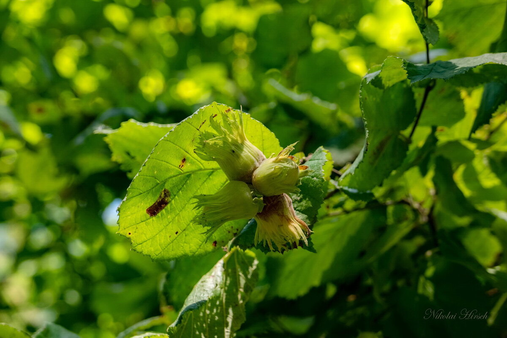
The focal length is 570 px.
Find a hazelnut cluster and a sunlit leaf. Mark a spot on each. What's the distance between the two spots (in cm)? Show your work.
Hazelnut cluster: pixel (251, 186), depth ≈ 24.8 cm
Sunlit leaf: pixel (179, 190), depth ≈ 26.9 cm
Gap across the image ≈ 3.4 cm
Depth gap = 26.9 − 24.8 = 2.1 cm
Straight-line distance = √(gap across the image² + depth gap²) = √(3.4² + 2.1²) = 4.0 cm
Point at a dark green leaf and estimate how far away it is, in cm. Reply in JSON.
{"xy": [380, 134], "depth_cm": 30.8}
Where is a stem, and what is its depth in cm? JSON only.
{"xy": [421, 107], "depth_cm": 31.7}
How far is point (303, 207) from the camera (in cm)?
26.5
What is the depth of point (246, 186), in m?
0.244
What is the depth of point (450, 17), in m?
0.366
